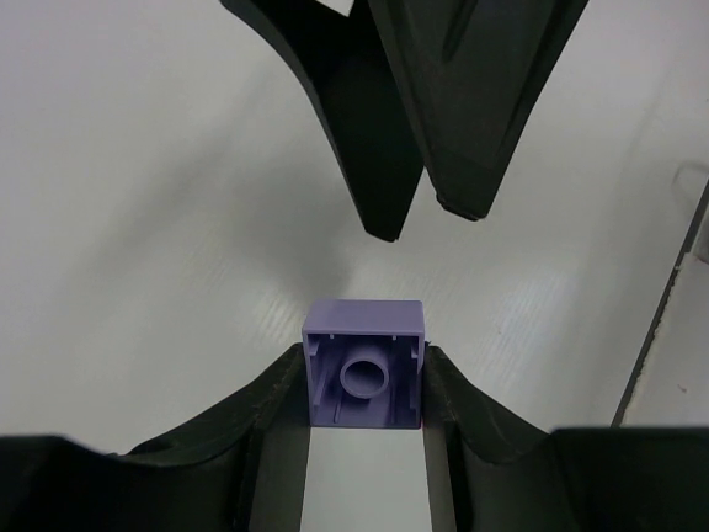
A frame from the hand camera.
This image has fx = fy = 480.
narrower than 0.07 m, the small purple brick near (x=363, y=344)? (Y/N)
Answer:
Y
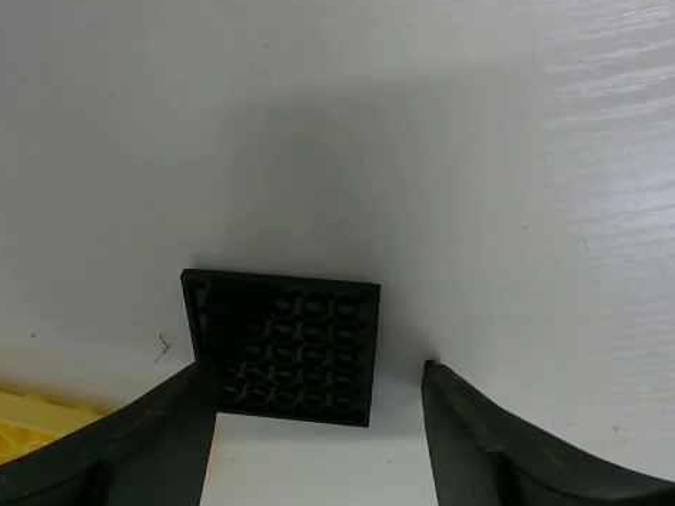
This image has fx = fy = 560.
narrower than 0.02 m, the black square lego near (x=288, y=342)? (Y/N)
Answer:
N
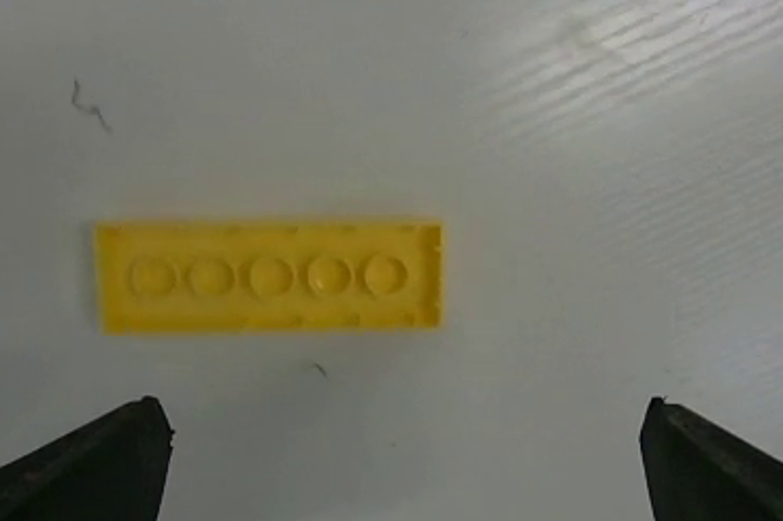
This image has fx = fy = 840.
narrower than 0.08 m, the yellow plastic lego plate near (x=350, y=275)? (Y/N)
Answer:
Y
